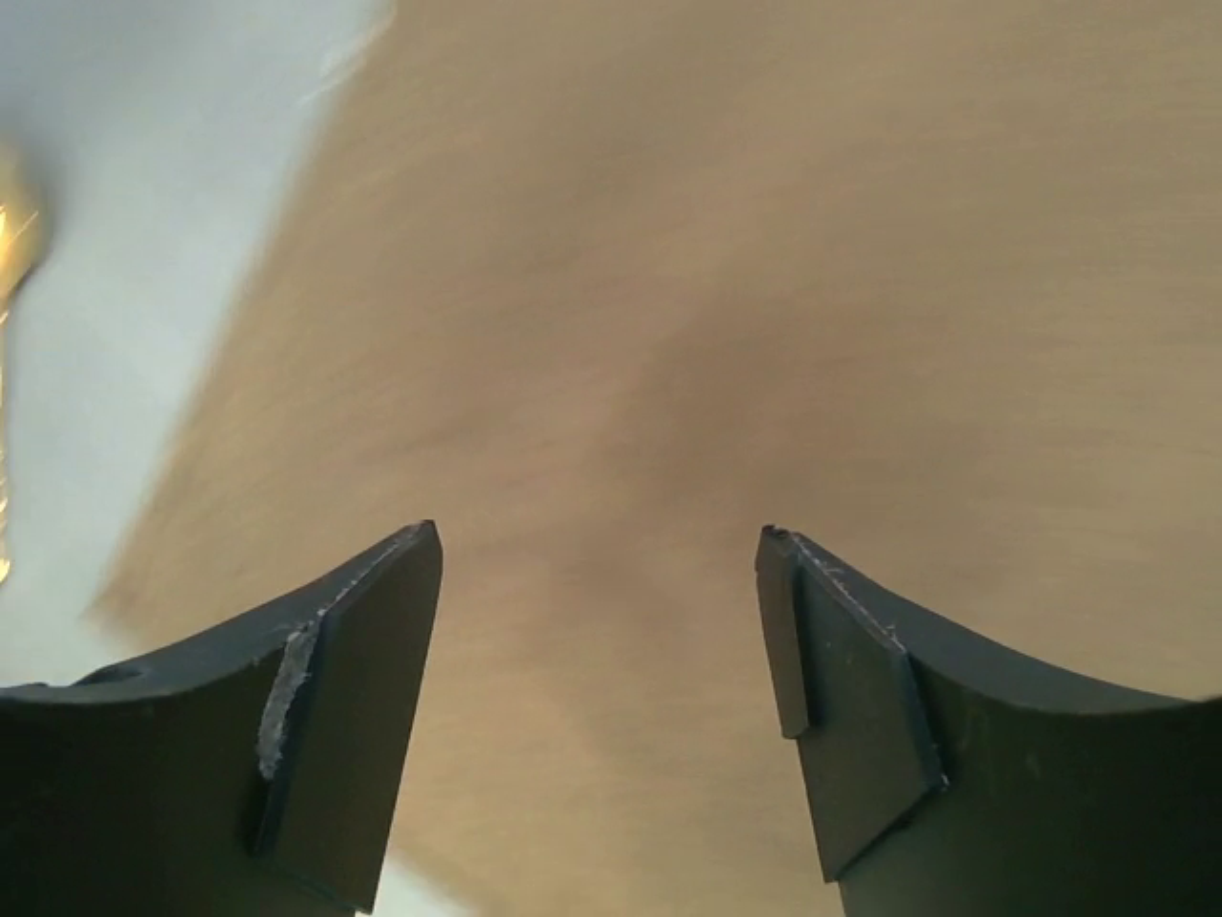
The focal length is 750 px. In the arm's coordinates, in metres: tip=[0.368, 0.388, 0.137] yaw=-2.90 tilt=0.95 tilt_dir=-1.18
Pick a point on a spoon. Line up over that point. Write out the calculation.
Spoon: pixel (23, 224)
Spot straight below the gripper: (672, 530)
Error right in the image: about -0.282 m
Error up in the image: about 0.129 m
Image right, in the arm's axes = (cos(yaw), sin(yaw)) = (cos(-2.90), sin(-2.90)) = (-0.971, -0.239)
Image up, in the arm's axes = (-sin(yaw), cos(yaw)) = (0.239, -0.971)
Move = error right * image right + error up * image up = -0.282 * (-0.971, -0.239) + 0.129 * (0.239, -0.971) = (0.305, -0.058) m
Target = tip + move = (0.368, 0.388) + (0.305, -0.058) = (0.673, 0.330) m
Length of the move = sqrt(0.305^2 + (-0.058)^2) = 0.310 m
Lined up before the move (within 0.02 m)? 0.310 >= 0.02, so no
